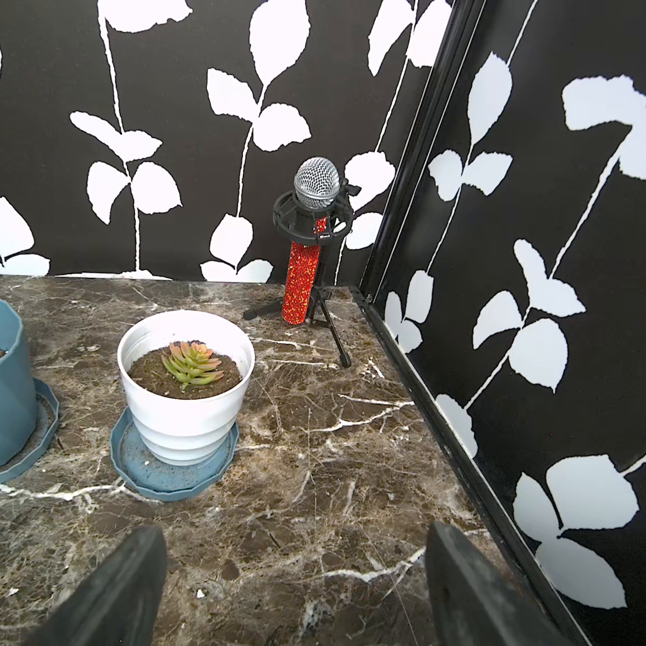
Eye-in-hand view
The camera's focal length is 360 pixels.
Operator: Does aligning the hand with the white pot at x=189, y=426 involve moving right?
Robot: Nope
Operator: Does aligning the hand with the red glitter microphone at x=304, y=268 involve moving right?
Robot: Yep
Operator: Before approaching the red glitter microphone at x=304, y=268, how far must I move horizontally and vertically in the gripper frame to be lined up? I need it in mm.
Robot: 15 millimetres to the right, 60 millimetres down
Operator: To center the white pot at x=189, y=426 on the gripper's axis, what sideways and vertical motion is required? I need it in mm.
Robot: 94 millimetres to the left, 132 millimetres down
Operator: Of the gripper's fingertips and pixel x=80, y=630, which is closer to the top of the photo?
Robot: The gripper's fingertips
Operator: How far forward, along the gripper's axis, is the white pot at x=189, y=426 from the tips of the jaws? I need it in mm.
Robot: 197 millimetres
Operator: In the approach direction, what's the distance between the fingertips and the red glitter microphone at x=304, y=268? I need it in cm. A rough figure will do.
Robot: 41 centimetres
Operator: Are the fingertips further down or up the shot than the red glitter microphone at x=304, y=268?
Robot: Down
